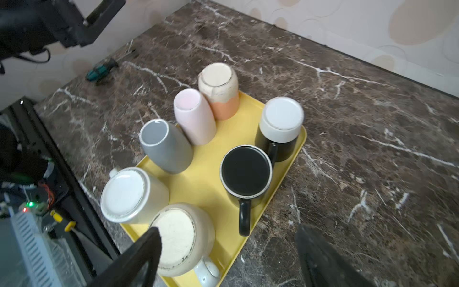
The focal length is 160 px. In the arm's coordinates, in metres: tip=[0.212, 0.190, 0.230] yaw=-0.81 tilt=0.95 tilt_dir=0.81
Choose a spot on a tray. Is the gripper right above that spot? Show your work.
Tray: at (203, 178)
Where the gripper would land: (235, 232)
Offset right in the image ≈ -0.067 m
Offset up in the image ≈ 0.095 m
Image right, in the arm's axes = (cos(yaw), sin(yaw)) = (cos(-0.81), sin(-0.81)) = (0.689, -0.724)
Image up, in the arm's axes = (-sin(yaw), cos(yaw)) = (0.724, 0.689)
Move = offset right · image right + offset up · image up = -0.067 · (0.689, -0.724) + 0.095 · (0.724, 0.689) = (0.023, 0.114) m
Target = tip + move = (0.212, 0.190) + (0.023, 0.114) = (0.235, 0.304) m
Distance to move = √(0.023² + 0.114²) = 0.116 m
Lined up (within 0.02 m)? 0.116 ≥ 0.02, so no
